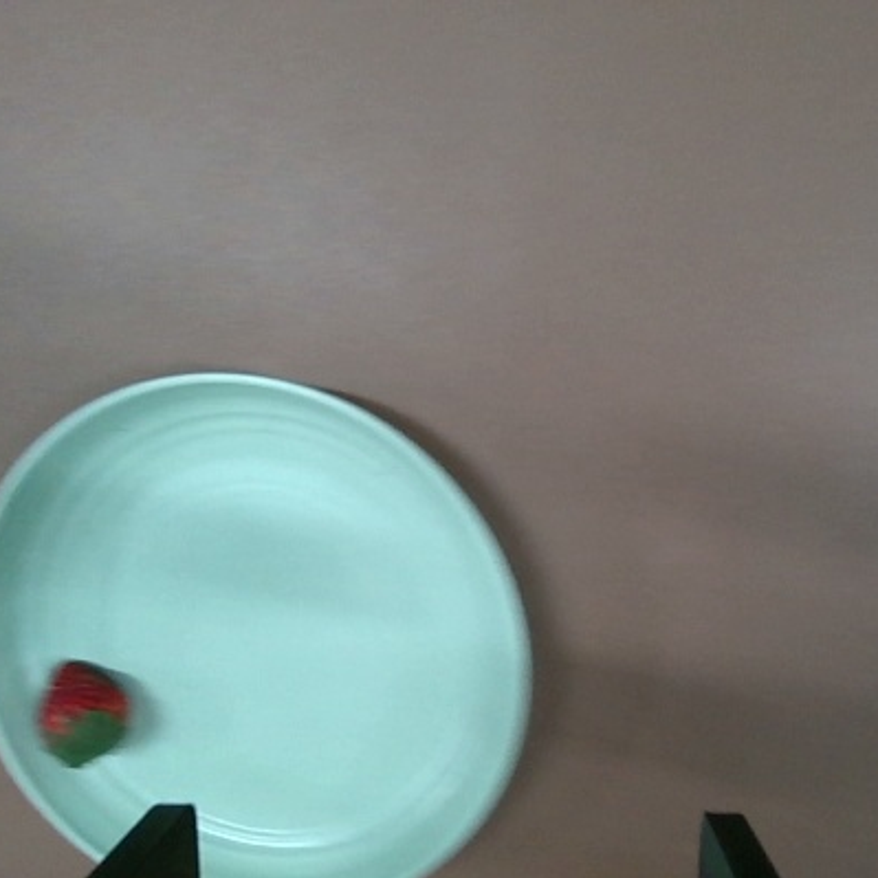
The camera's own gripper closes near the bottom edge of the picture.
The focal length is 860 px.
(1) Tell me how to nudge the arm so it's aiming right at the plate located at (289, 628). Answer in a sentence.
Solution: The sideways and vertical offset from the gripper's axis to the plate is 6.9 cm to the left and 1.6 cm up.
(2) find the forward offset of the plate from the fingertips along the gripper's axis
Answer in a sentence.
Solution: The gripper's remaining advance to be level with the plate is 15.1 cm.
